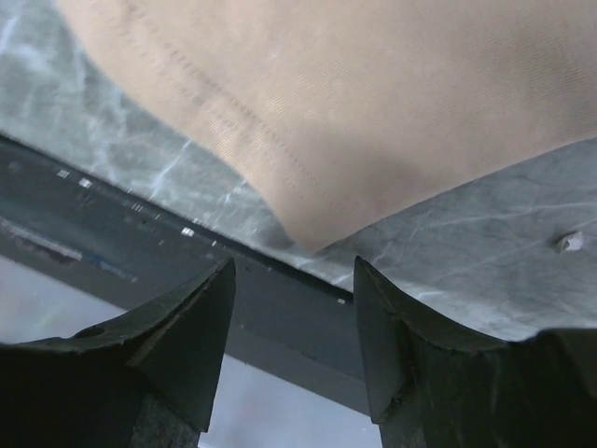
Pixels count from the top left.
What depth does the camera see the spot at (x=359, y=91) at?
4.0 in
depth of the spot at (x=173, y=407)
3.2 in
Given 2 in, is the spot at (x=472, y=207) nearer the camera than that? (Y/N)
N
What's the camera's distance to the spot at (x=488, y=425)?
1.8 in
